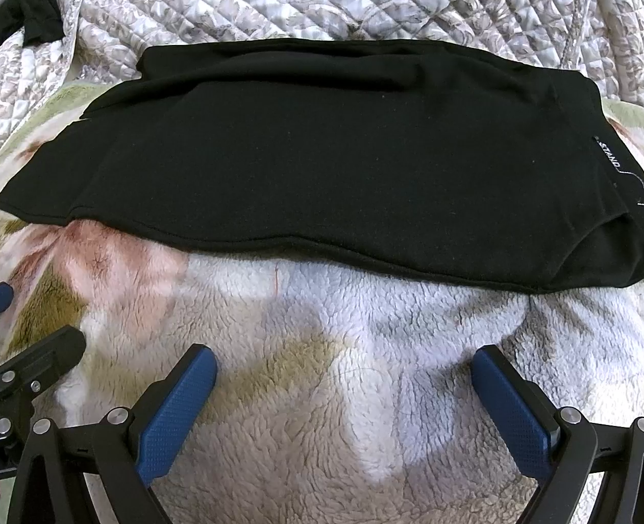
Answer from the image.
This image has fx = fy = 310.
The z-distance from the camera to the spot at pixel (488, 62) is 21.8 centimeters.
The picture puts the spot at pixel (333, 136) at a depth of 18.0 centimeters.
From the look of it, the spot at pixel (130, 243) is 13.8 centimeters from the camera.
Measured point to point, the spot at pixel (130, 243) and the spot at pixel (114, 359) are 6.0 centimeters apart.
